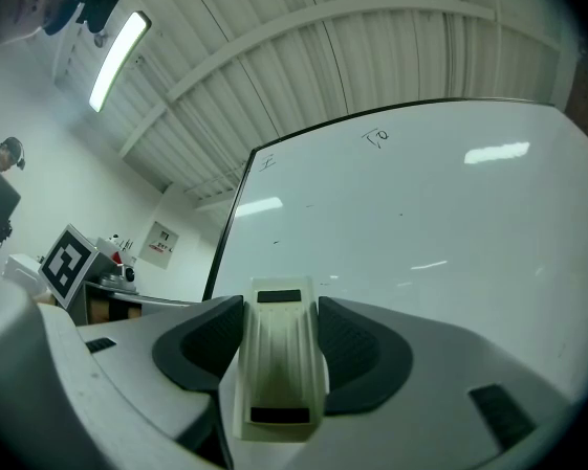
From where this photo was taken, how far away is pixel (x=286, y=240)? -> 234 millimeters
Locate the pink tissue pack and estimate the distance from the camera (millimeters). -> I don't see the pink tissue pack anywhere in the frame.
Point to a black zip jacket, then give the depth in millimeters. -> I can't tell, because I don't see any black zip jacket.
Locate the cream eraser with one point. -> (x=280, y=358)
